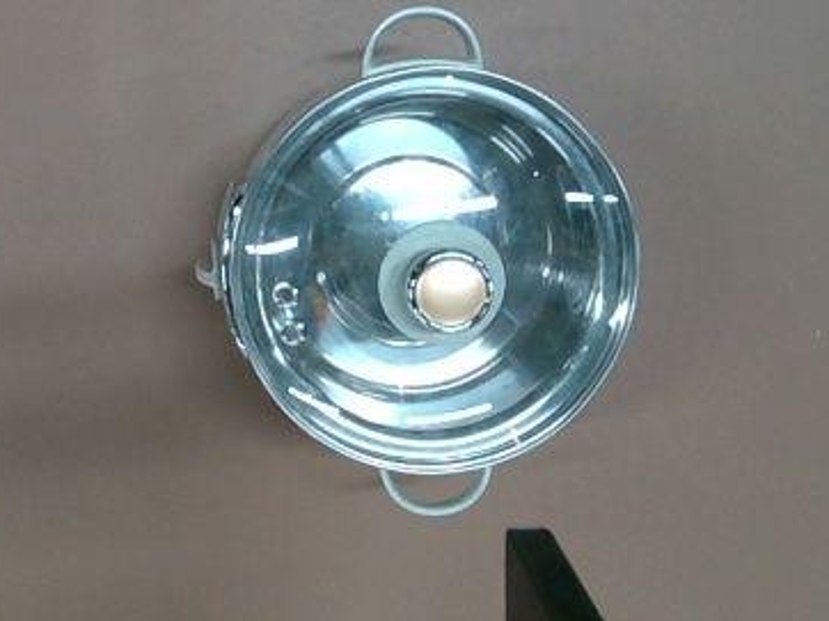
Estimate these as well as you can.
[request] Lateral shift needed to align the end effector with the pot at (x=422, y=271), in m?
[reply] To be in line with the pot, the fingertips should slide 0.077 meters right.
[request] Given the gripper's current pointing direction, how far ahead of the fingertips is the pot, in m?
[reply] Along where the gripper points, the separation between its tips and the pot is 0.310 meters.
